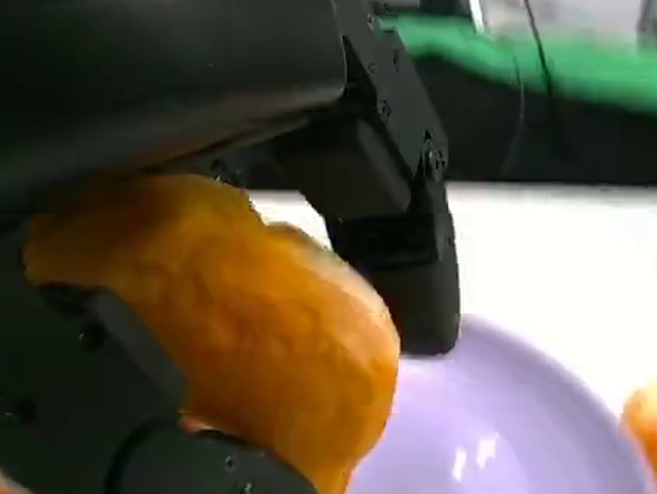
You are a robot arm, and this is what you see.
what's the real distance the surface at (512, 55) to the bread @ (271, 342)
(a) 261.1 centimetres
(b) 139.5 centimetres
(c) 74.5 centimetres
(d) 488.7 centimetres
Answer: (c)
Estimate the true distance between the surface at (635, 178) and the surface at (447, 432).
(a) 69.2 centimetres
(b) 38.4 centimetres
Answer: (a)
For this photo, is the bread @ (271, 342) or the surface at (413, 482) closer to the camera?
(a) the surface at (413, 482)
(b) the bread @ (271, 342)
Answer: (b)
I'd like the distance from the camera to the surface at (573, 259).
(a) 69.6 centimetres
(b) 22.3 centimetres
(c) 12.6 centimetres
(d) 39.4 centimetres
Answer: (d)
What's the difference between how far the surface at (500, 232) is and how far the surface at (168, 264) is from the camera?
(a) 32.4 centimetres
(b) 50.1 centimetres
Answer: (a)
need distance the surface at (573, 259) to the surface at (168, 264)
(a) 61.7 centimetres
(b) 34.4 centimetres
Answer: (b)
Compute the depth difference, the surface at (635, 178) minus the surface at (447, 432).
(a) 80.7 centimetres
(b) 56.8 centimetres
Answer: (b)
